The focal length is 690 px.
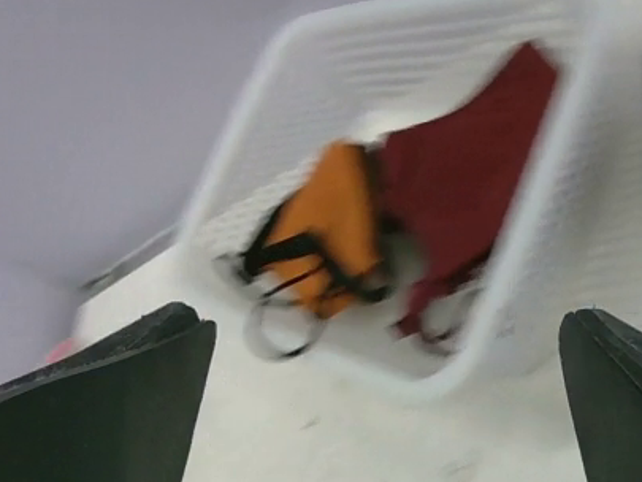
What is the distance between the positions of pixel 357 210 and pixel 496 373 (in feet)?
0.52

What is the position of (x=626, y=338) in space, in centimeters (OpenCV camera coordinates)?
(5.2, 1.7, 11.3)

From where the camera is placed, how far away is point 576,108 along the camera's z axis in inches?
13.63

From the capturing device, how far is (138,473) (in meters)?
0.12

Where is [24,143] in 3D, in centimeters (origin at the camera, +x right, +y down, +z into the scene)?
(-31.0, -10.3, 76.0)

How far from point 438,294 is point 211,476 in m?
0.31

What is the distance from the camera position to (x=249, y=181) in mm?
629

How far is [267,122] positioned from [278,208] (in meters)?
0.08

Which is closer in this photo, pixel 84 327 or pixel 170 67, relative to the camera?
pixel 170 67

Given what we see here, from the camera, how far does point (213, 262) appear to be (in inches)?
23.95

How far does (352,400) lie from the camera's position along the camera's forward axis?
1.726ft

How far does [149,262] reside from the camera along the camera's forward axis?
2.893ft

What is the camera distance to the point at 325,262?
526mm

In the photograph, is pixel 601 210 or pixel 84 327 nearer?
pixel 601 210

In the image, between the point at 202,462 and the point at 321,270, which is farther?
the point at 202,462

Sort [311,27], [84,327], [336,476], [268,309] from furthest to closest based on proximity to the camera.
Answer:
[84,327], [311,27], [268,309], [336,476]

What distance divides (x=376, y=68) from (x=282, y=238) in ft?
0.54

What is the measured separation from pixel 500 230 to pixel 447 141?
92 millimetres

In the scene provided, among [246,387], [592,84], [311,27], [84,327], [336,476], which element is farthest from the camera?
[84,327]

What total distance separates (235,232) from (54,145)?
0.26 metres

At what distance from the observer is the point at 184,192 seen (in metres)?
0.82

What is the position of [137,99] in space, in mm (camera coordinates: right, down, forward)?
(-178, -140, 698)

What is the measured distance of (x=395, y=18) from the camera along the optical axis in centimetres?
50.8
